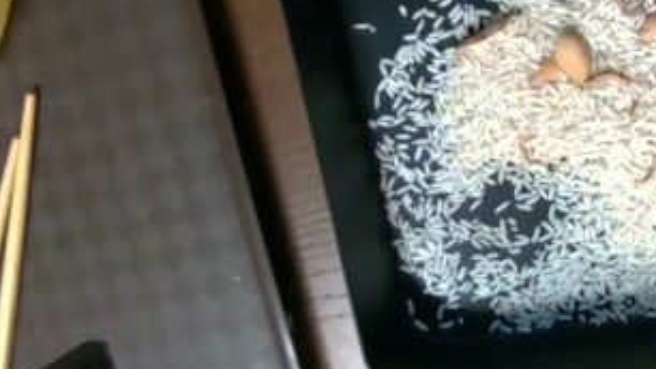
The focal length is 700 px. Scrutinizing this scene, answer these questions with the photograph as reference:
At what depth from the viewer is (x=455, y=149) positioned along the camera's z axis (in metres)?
0.270

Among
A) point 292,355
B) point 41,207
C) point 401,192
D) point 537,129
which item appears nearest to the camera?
point 537,129

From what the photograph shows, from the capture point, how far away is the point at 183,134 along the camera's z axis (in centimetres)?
30.4

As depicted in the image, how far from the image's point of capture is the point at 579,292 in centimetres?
26.8

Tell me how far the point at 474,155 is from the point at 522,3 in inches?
2.37

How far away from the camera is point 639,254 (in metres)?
0.257

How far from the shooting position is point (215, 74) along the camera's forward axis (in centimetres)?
29.1

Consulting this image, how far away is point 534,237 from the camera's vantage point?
0.268 meters

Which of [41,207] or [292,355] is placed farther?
[41,207]

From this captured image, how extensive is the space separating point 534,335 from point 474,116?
9.1 centimetres

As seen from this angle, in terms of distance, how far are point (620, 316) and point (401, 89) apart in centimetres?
12.2

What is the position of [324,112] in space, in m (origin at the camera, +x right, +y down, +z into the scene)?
(-0.001, -0.028, 0.266)

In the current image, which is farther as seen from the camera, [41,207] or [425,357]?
[41,207]

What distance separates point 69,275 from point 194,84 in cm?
11.4

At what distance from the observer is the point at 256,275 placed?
30.8 cm

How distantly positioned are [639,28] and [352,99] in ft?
0.362

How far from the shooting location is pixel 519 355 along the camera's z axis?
0.274 meters

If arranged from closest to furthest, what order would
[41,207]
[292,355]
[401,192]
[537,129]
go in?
[537,129], [401,192], [292,355], [41,207]

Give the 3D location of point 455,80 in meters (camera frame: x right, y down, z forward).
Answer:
(0.049, -0.040, 0.264)

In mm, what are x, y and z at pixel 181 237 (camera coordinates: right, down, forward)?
(-64, 23, 316)

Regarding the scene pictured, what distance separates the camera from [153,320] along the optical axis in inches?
12.95

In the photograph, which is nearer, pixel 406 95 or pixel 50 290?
pixel 406 95

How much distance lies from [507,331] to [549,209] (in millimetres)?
54
